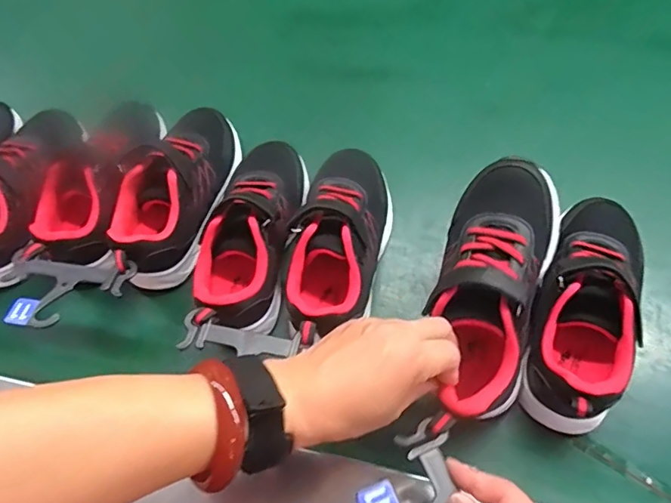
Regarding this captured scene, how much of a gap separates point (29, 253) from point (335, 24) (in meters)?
0.464

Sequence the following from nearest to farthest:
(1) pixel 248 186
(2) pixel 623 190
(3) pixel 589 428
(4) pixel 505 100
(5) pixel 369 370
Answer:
1. (5) pixel 369 370
2. (3) pixel 589 428
3. (1) pixel 248 186
4. (2) pixel 623 190
5. (4) pixel 505 100

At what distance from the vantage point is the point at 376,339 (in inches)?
12.44

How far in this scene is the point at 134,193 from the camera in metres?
0.466

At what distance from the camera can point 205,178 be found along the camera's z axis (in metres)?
0.490

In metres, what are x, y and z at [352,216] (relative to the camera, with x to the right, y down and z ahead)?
(0.014, -0.028, 0.409)

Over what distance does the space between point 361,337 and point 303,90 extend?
1.487 ft

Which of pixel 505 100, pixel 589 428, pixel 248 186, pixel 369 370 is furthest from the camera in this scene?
pixel 505 100

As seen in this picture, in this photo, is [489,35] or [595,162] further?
[489,35]

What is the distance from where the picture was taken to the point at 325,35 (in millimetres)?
673

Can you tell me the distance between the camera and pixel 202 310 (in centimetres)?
39.2

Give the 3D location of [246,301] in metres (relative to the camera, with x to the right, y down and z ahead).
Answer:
(-0.070, 0.040, 0.407)

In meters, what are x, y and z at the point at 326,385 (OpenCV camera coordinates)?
(-0.006, 0.078, 0.300)

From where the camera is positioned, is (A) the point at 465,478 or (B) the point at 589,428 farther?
(B) the point at 589,428

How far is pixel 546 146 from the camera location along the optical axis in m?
0.585

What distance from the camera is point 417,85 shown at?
646mm

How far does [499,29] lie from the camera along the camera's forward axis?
63.0 cm

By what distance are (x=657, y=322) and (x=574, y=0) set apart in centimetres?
42.7

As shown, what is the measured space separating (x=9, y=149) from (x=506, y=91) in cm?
54.5

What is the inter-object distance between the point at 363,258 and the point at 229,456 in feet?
0.633

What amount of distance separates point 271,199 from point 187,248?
0.297 ft

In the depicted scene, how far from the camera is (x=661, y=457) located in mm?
378

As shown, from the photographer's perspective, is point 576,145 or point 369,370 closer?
point 369,370
